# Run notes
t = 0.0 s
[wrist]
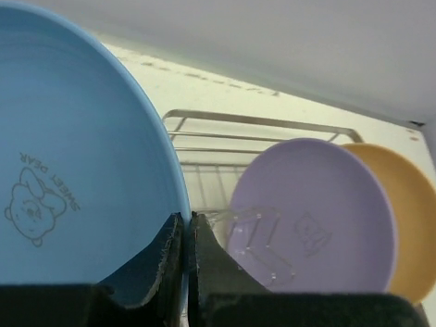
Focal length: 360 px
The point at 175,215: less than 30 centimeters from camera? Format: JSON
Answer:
{"answer": true}
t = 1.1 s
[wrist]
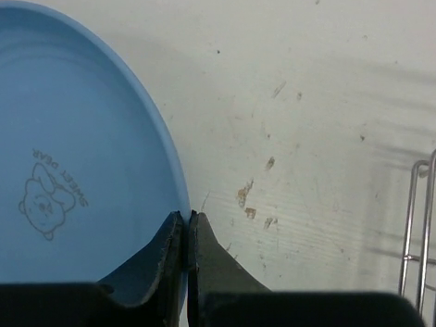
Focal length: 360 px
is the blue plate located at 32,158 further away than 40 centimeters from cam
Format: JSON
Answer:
{"answer": false}
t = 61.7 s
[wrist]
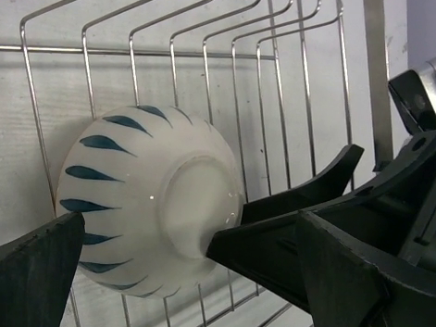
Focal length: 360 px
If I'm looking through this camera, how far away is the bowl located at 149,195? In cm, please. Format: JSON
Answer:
{"answer_cm": 16.8}
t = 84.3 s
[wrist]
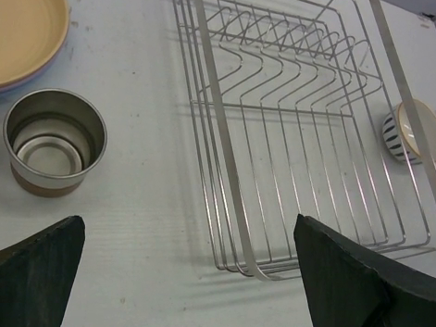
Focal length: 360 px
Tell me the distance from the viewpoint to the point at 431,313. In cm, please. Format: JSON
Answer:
{"answer_cm": 6.5}
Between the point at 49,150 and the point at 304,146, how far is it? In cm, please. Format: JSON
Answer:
{"answer_cm": 33.3}
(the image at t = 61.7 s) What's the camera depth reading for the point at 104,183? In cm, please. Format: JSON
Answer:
{"answer_cm": 16.8}
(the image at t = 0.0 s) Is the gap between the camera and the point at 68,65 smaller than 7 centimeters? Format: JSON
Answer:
{"answer": false}
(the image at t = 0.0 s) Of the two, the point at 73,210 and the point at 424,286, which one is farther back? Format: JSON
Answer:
{"answer": "point at 424,286"}
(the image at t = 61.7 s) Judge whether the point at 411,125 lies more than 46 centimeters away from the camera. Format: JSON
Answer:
{"answer": false}
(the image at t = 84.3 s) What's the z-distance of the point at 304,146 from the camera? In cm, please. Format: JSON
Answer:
{"answer_cm": 51.8}
